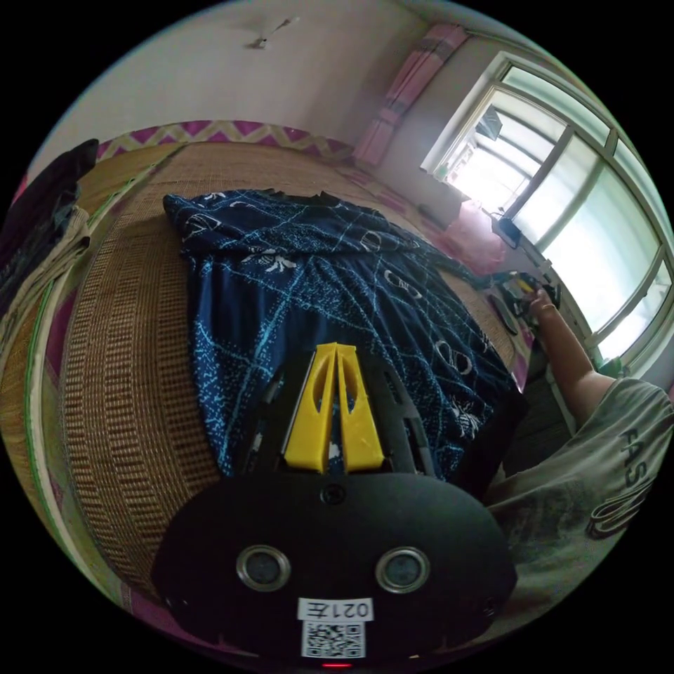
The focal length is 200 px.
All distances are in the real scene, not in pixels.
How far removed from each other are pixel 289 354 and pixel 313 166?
138.5 cm

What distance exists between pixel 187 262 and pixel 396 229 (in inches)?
23.14

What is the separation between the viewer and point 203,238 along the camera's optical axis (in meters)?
0.24

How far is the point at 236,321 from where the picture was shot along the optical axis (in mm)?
231

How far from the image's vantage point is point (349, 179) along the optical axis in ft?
3.46

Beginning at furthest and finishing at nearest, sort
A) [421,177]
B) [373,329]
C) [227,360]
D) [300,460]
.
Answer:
[421,177] → [373,329] → [227,360] → [300,460]

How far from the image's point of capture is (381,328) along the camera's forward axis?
0.33 meters

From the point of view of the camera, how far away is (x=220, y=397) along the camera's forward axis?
0.19 m

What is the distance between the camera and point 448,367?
0.35 metres

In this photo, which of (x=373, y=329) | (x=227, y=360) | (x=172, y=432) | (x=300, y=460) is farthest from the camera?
(x=373, y=329)

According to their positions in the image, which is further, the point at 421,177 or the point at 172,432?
the point at 421,177

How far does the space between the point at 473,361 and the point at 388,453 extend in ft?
1.44

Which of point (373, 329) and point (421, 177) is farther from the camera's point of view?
point (421, 177)

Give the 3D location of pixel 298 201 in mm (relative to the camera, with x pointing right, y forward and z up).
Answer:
(-121, 495, 424)

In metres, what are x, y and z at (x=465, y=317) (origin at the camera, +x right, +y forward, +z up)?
(0.348, 0.475, 0.072)

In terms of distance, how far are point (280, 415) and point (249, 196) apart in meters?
0.60

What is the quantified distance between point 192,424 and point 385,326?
0.31 m

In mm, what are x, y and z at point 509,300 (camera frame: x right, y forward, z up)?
(1008, 893, 259)

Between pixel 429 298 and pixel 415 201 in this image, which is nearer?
pixel 429 298

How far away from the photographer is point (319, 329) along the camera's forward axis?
0.28 m

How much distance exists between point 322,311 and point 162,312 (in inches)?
9.19

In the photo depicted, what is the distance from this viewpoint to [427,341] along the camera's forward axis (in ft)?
1.17

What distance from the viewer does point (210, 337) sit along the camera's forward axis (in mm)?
209
